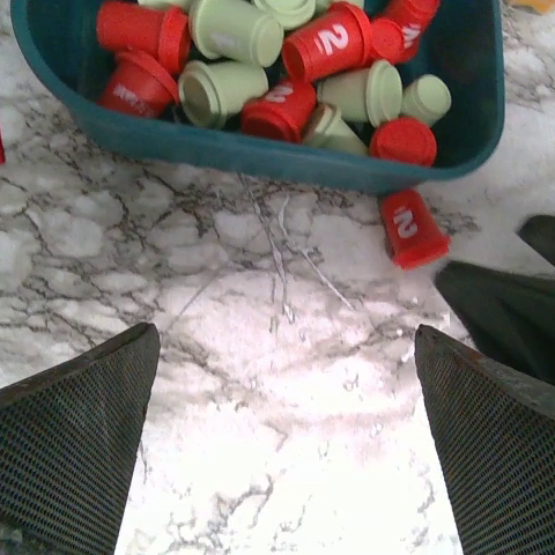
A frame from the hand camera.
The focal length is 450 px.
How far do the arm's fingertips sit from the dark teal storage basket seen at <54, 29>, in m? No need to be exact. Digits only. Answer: 0.19
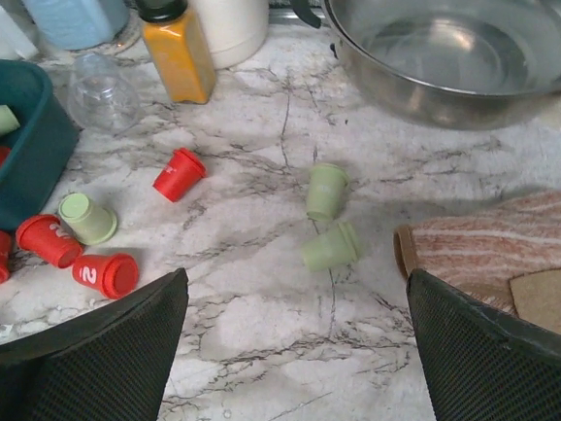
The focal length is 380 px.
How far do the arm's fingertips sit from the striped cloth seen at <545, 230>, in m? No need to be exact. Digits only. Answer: 0.20
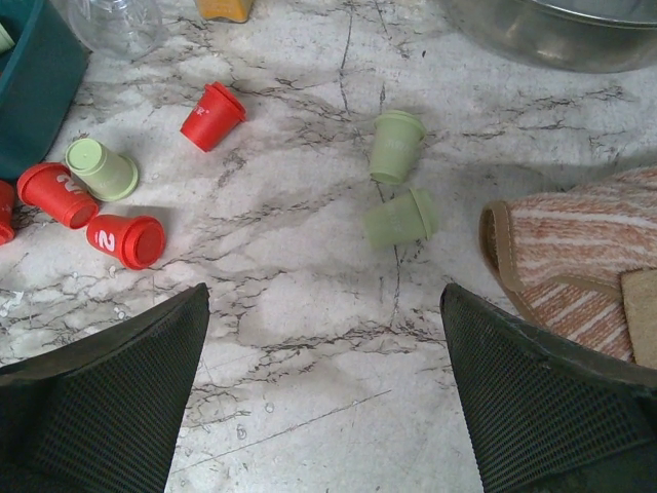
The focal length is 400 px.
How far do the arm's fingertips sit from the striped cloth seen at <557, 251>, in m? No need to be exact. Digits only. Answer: 0.14
